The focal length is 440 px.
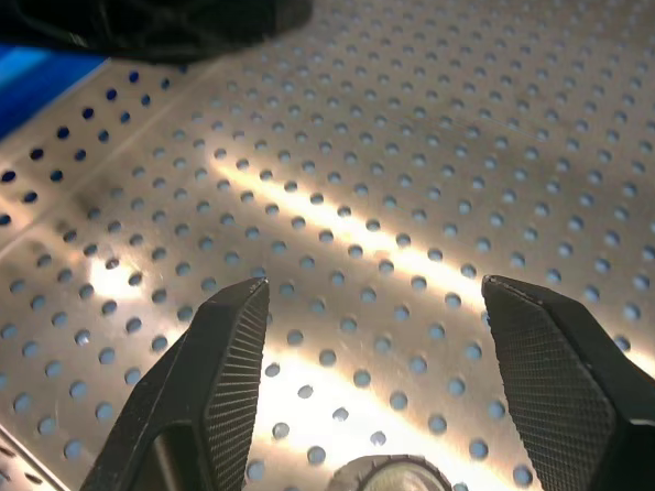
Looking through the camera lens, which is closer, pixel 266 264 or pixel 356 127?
pixel 266 264

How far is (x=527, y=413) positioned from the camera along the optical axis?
0.263 feet

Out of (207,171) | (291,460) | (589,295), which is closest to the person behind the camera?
(291,460)

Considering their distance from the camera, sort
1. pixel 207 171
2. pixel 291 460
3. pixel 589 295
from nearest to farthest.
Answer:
1. pixel 291 460
2. pixel 589 295
3. pixel 207 171

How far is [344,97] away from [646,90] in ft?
0.60

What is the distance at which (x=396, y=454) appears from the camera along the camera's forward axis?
16.6 centimetres

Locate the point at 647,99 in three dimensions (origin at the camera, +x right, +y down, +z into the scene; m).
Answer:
(0.192, -0.087, 0.258)

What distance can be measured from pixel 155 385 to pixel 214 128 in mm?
208

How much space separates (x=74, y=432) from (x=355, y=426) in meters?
0.11

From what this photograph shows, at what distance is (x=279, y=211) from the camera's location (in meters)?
0.22

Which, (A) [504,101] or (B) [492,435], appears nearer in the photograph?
(B) [492,435]

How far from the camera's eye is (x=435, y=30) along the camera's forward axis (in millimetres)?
299

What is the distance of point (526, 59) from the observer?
0.921 feet

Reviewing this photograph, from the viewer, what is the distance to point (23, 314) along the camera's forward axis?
202 mm

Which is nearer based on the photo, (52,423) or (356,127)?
(52,423)

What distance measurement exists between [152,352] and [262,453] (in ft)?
0.21

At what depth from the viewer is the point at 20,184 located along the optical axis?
0.24 meters

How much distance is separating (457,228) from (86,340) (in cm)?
18.2

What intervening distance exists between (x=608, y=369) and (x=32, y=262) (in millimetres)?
241

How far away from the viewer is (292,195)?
0.23 m

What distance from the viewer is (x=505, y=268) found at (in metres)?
0.20

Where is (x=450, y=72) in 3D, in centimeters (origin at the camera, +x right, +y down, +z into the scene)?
(7.8, -11.1, 27.6)

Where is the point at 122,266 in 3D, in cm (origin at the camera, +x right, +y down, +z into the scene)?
(-10.0, 1.0, 21.2)
